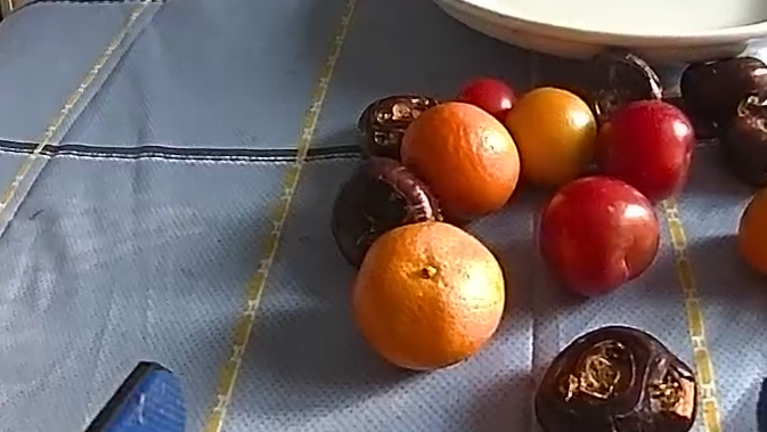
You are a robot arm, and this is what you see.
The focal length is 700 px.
How wide does the hand have to open to take the large orange at (432, 286) in inches? No need to be exact. Tell me briefly. -> The width of the large orange at (432, 286) is 2 inches.
So how far away from us is the red fruit at (596, 229) in this picture in inches? No need to be exact. Answer in a sentence. -> Seen from the camera, the red fruit at (596, 229) lies at a depth of 9 inches.
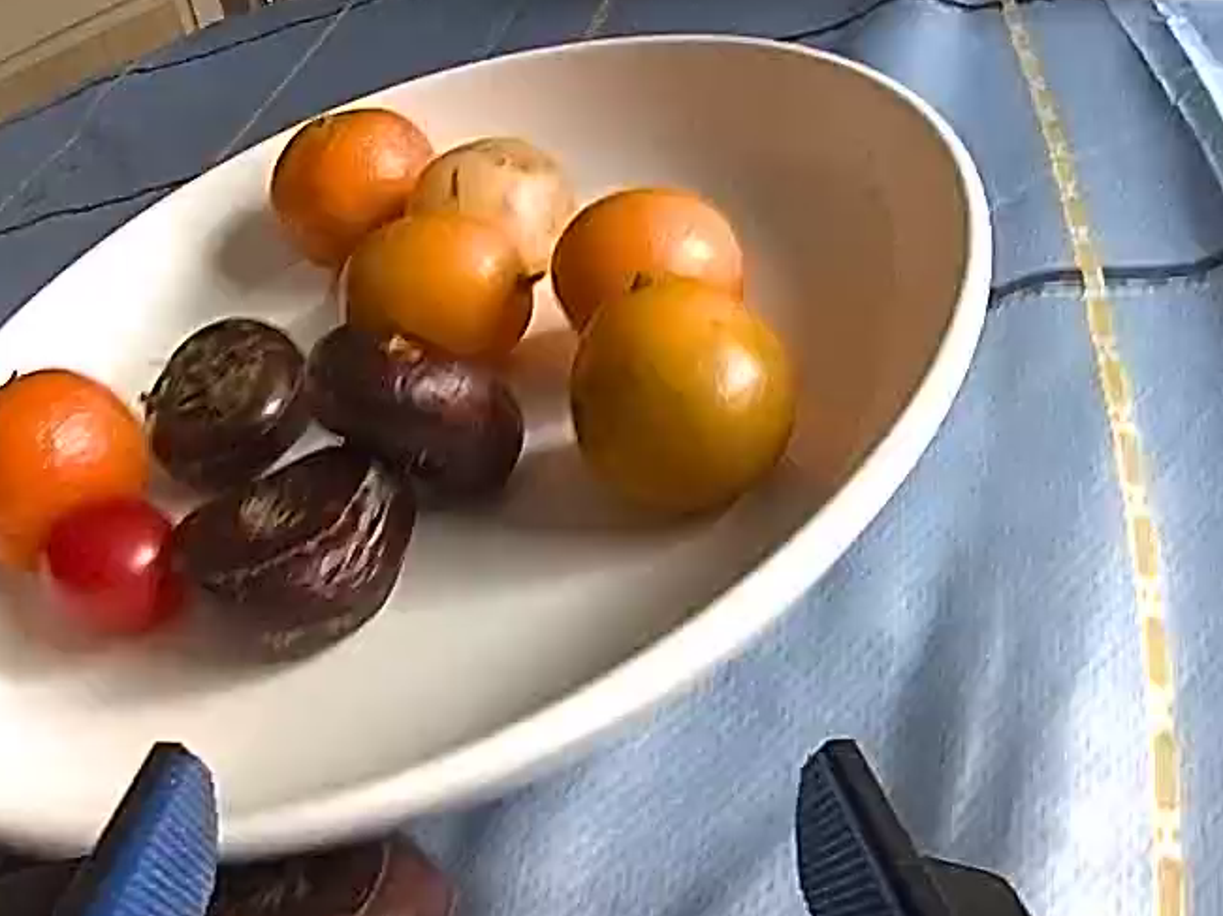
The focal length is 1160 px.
So how far away from us is the dark chestnut at (224, 405) in this picture in inches? No need to be exact. Answer in a sentence. -> Seen from the camera, the dark chestnut at (224, 405) lies at a depth of 10 inches.
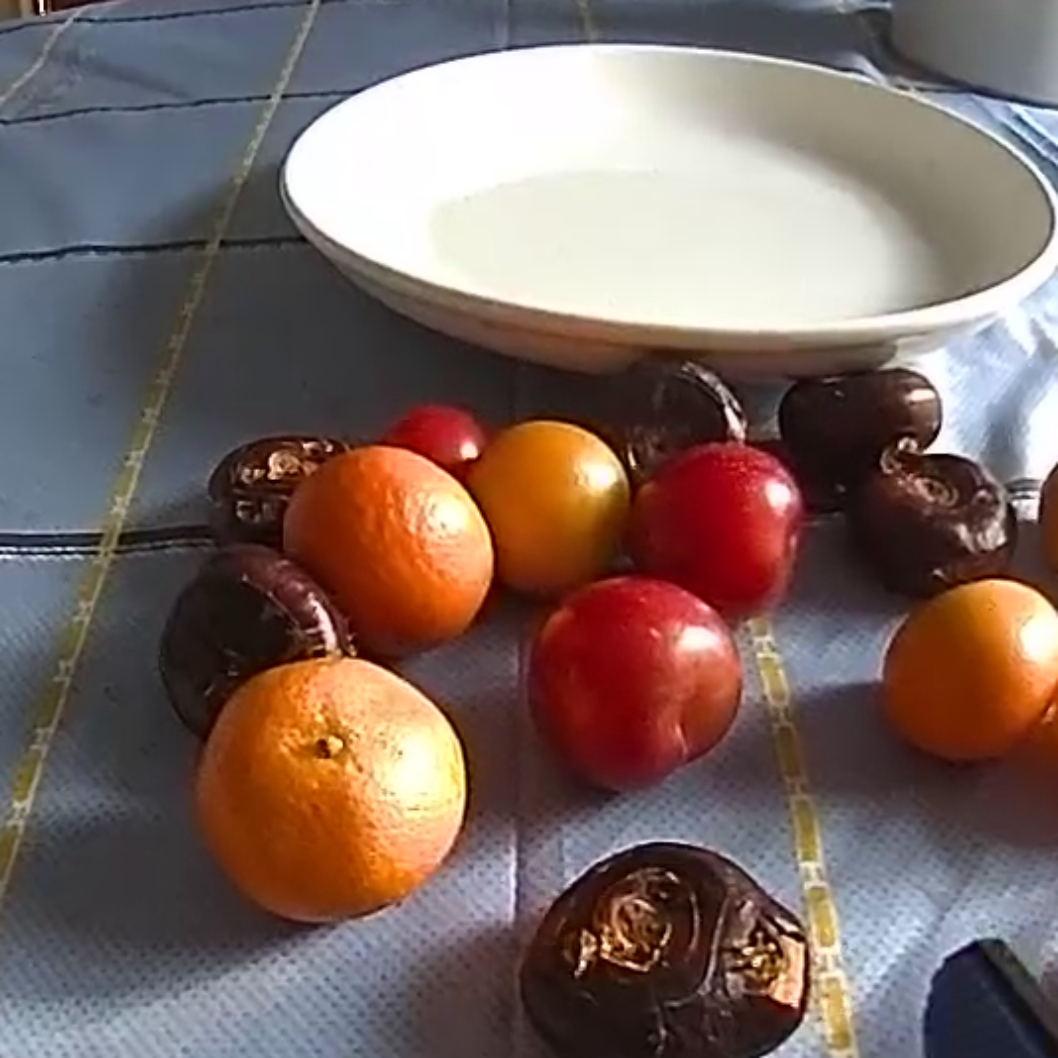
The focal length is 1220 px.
So how far away from us is the large orange at (325, 765) in this picture in inches? No need to be exact. Answer in a sentence. -> Seen from the camera, the large orange at (325, 765) lies at a depth of 8 inches.
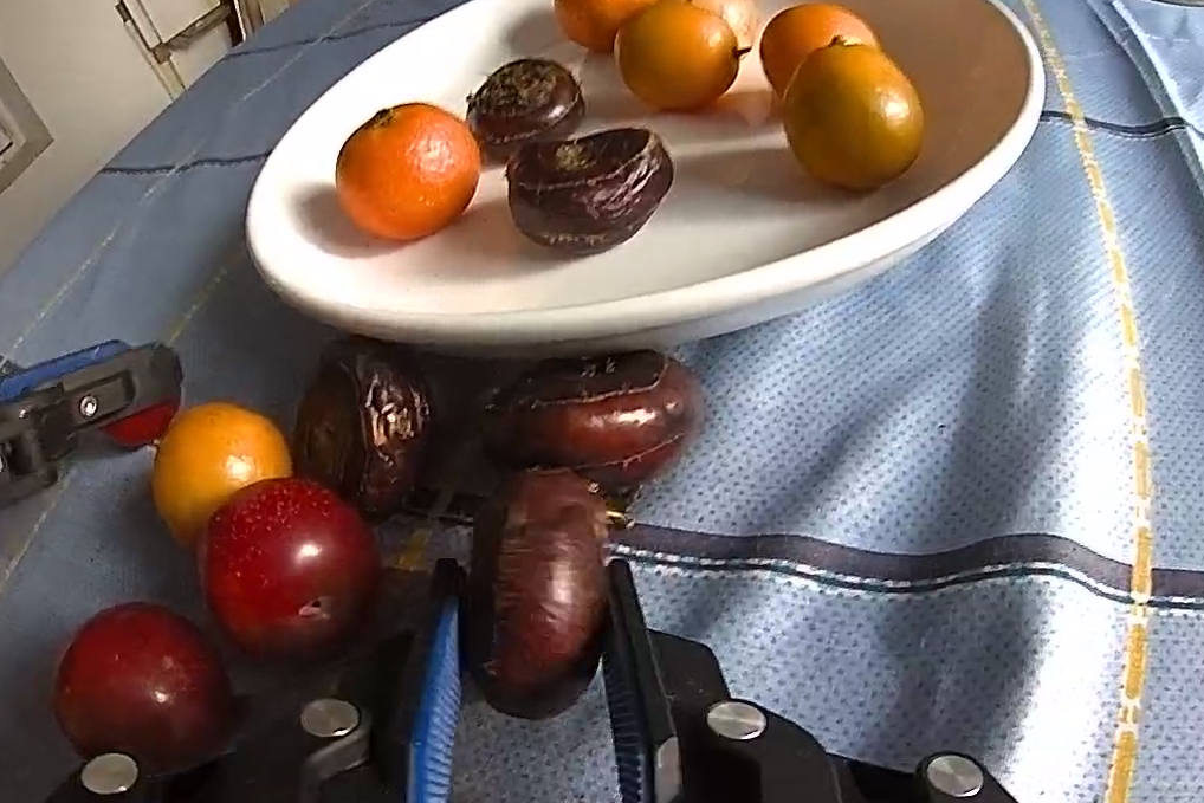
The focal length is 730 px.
So how far away from us is the dark brown fruit at (619, 421) in this picture in inches? No need to be exact. Answer in a sentence. -> Seen from the camera, the dark brown fruit at (619, 421) lies at a depth of 5 inches.
